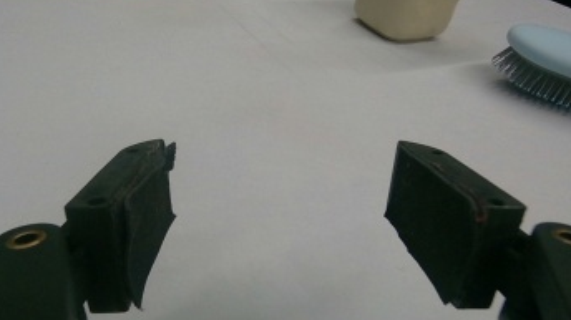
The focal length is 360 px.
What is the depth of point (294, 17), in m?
0.379
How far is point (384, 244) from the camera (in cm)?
17.1
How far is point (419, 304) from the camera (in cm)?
15.0
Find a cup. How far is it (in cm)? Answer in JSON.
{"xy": [409, 10], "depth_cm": 33.0}
